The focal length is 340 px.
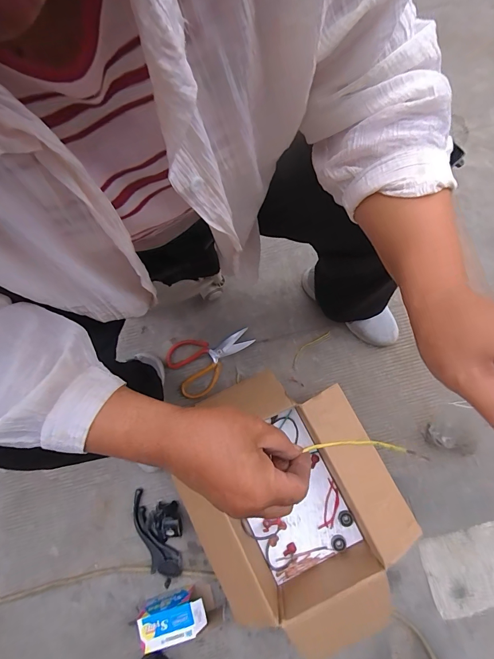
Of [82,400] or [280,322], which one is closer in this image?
[82,400]

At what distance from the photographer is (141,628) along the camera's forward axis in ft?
2.067

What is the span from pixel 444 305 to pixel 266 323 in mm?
567

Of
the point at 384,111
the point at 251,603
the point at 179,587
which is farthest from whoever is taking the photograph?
the point at 179,587

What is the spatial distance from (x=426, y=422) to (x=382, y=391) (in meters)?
0.114

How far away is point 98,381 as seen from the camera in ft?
0.888

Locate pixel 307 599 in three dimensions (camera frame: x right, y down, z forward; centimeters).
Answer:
(11.5, 51.3, 64.4)

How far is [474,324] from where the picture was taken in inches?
8.60

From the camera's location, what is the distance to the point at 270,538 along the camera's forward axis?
679 millimetres

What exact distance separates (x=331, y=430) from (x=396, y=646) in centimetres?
46.3

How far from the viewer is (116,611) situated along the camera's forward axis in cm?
68.8

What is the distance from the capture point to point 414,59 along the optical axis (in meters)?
0.259

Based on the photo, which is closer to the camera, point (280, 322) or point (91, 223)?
point (91, 223)

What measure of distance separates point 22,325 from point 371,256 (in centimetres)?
59.7

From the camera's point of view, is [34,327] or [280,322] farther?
[280,322]

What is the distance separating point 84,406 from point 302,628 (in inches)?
23.50

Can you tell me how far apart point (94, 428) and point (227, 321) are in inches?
22.04

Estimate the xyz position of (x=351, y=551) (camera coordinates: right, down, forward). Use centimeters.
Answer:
(21.2, 45.3, 69.1)

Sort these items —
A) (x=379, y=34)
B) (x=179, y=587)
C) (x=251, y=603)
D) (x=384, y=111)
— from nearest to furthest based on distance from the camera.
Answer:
(x=379, y=34)
(x=384, y=111)
(x=251, y=603)
(x=179, y=587)

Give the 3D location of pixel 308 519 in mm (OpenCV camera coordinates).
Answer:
(127, 397, 708)

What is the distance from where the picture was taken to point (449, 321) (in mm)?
228

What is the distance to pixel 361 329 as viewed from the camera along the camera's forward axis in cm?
76.2

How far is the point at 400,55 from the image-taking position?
0.832ft
